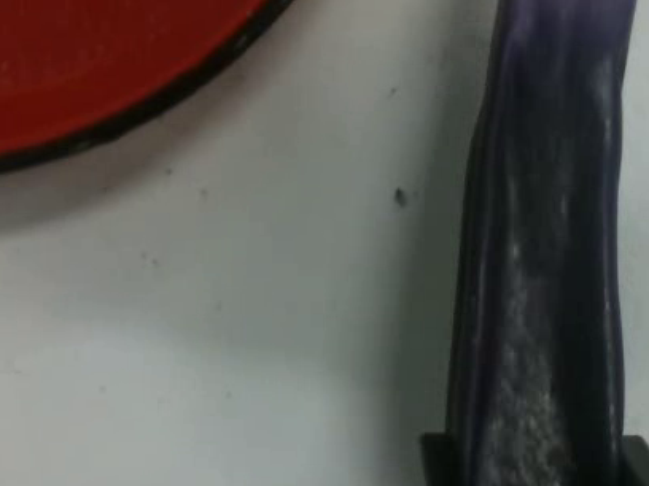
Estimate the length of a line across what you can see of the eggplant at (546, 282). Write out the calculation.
True size: about 3.0 cm
Endpoints: (458, 281), (617, 284)
Apparent size = sqrt((617 - 458)^2 + (284 - 281)^2) = 159 px
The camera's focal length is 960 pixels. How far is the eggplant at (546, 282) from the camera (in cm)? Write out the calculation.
Depth = focal length * true size / apparent size = 960 * 3.0 / 159 = 18.1 cm
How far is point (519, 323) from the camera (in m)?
0.178
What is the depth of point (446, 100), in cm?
22.9
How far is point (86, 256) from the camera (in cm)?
23.5
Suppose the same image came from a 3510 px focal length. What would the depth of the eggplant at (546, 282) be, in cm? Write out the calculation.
Depth = focal length * true size / apparent size = 3510 * 3.0 / 159 = 66.2 cm
